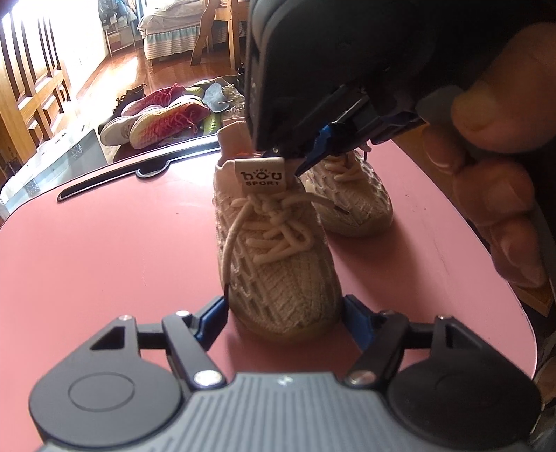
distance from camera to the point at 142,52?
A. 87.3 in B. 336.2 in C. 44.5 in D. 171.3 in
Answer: A
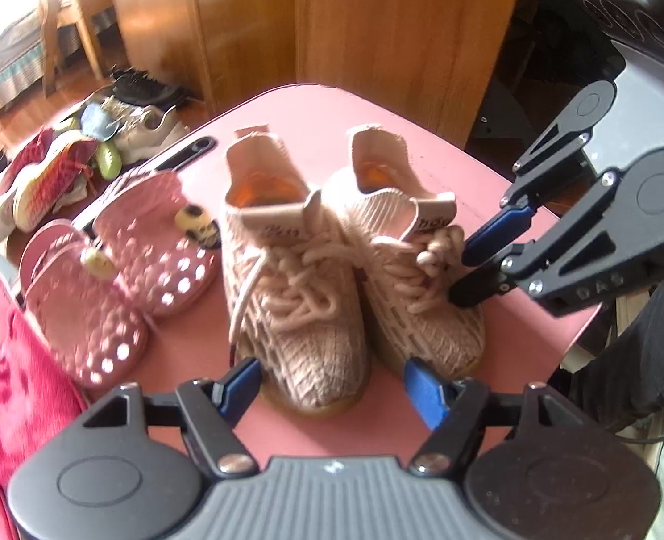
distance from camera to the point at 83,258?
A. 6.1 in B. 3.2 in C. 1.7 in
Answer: A
